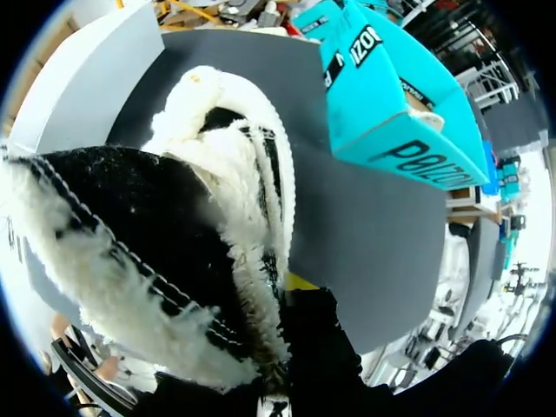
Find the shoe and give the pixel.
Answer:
(221, 166)

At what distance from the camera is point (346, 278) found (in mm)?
263

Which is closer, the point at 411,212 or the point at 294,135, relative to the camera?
the point at 294,135

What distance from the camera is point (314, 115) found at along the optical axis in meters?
0.27

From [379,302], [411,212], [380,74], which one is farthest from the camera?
[411,212]

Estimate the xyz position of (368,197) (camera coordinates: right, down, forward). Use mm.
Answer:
(151, -14, 280)

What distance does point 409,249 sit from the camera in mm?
299

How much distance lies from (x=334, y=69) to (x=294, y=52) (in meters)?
0.11

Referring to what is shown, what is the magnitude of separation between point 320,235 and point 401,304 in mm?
274

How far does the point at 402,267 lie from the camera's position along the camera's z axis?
29.3 cm

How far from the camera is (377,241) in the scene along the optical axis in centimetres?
27.9

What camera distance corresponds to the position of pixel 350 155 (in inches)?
9.77

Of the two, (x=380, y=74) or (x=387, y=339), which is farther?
(x=387, y=339)

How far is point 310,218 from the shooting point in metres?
0.26

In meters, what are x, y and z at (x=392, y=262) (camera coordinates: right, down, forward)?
(0.215, 0.106, 0.286)

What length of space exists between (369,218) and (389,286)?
149 millimetres

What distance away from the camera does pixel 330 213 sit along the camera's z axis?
26.3 centimetres

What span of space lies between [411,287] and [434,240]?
13.4cm
